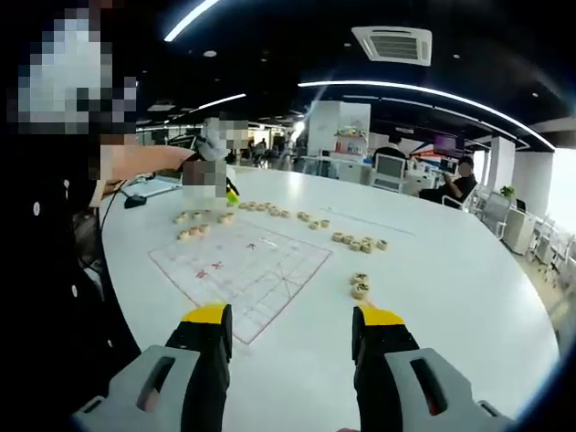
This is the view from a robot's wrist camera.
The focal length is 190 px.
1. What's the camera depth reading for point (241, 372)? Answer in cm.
Roughly 13.7 centimetres.
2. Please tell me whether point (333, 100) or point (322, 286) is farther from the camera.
Point (333, 100).
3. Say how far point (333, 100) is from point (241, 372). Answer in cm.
Roughly 576.0 centimetres.
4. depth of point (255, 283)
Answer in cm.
Roughly 26.9 centimetres.
